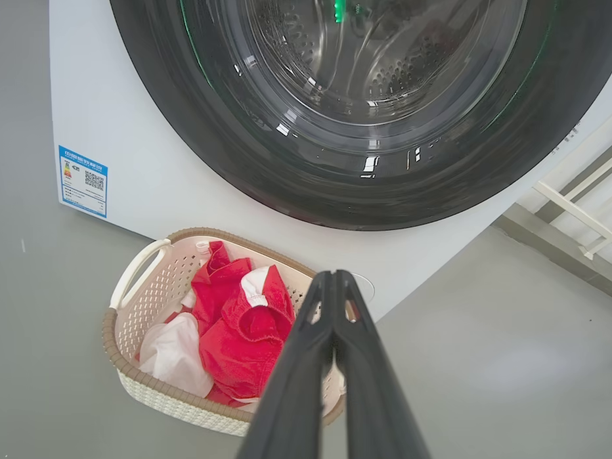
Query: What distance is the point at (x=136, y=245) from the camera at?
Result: 56 centimeters.
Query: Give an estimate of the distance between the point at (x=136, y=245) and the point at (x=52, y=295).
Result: Somewhere around 14 centimeters.
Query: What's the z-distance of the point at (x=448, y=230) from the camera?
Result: Approximately 45 centimeters.
